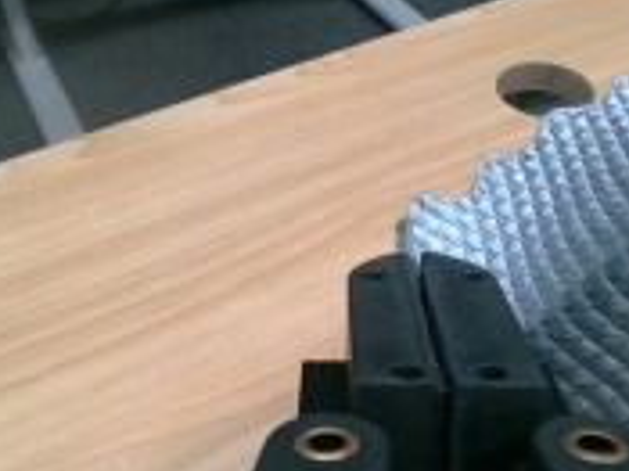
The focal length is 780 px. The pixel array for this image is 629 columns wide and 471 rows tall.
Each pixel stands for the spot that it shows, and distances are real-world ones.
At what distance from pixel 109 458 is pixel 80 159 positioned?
0.525 feet

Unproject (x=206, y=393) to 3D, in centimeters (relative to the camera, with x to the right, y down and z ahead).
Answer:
(-3.8, 5.6, 27.2)

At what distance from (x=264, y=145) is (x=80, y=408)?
0.508ft

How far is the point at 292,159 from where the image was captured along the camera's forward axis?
362 mm

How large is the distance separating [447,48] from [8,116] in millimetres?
1218

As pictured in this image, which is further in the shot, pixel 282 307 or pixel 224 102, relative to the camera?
pixel 224 102

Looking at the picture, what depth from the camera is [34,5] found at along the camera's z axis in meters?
1.752

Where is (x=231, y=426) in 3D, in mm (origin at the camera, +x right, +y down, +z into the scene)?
(-28, 65, 262)

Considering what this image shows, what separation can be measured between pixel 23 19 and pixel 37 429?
138.5 centimetres

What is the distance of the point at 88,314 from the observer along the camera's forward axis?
29.9 cm

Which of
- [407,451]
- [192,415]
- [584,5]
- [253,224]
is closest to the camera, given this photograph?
[407,451]

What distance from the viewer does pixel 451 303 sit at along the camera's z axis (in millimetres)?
94

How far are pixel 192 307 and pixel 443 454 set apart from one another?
231mm

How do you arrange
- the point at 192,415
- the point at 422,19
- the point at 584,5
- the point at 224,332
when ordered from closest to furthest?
the point at 192,415 < the point at 224,332 < the point at 584,5 < the point at 422,19

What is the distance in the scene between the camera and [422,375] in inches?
3.11

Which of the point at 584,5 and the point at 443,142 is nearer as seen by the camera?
the point at 443,142

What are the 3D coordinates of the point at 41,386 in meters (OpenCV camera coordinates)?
(-0.097, 0.054, 0.276)

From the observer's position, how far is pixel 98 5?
174.5cm

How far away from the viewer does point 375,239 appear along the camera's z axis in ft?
1.067

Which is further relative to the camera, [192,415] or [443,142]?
[443,142]

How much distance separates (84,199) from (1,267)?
0.048 m

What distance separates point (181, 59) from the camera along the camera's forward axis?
158.8 cm

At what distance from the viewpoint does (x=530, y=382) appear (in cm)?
7.6
